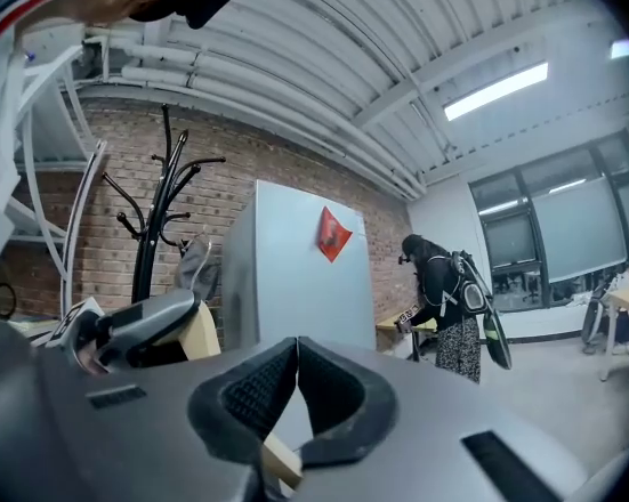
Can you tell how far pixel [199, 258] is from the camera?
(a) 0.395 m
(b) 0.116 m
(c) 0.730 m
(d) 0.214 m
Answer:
(a)
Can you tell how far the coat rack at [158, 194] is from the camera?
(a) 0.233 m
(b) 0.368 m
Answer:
(b)
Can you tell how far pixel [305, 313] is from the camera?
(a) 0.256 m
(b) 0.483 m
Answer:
(b)
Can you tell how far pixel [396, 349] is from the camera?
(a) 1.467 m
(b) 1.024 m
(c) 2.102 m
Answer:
(c)
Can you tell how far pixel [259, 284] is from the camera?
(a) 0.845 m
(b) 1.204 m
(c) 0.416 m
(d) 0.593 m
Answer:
(c)
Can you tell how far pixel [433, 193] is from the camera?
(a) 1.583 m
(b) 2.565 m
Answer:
(b)
